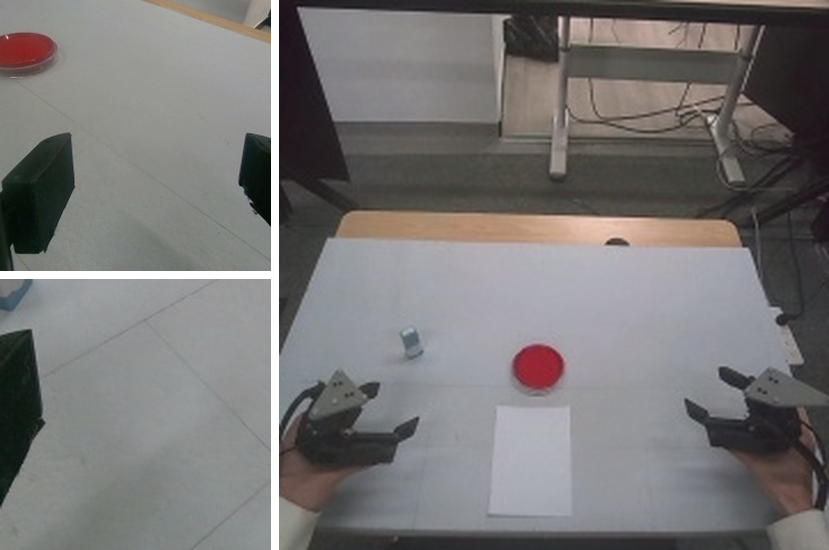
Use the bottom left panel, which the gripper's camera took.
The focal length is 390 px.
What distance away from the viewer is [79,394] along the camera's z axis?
6.46 inches

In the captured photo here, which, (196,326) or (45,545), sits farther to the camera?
(196,326)

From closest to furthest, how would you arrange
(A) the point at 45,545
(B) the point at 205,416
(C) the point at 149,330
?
(A) the point at 45,545 → (B) the point at 205,416 → (C) the point at 149,330

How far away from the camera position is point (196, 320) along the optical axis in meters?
0.181

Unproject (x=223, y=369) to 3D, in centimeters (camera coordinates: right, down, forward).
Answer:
(3.9, -2.0, 16.9)

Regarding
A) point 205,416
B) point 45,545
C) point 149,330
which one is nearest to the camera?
point 45,545

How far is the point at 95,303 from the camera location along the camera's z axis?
18.7 cm

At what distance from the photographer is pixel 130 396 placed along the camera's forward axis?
0.535 ft

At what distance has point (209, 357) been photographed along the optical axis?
0.563 ft

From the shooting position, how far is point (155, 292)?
19.0 cm

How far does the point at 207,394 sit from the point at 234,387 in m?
0.012

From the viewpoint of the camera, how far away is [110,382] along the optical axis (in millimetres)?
167

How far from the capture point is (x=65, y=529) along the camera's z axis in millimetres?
139

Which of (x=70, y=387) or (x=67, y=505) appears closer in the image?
(x=67, y=505)

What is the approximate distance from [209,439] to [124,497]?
1.56 inches

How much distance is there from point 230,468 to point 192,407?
2.9 centimetres

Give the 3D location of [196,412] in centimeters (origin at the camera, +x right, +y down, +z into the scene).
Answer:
(2.5, -0.1, 15.9)

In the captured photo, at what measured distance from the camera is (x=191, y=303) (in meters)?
0.186

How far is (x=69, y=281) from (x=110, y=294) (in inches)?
0.89

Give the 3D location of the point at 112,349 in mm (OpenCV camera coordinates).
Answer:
(-10, -29, 174)

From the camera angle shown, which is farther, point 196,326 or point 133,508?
point 196,326

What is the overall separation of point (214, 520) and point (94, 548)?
1.69 inches

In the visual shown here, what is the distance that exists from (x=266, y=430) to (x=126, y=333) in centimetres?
7.6
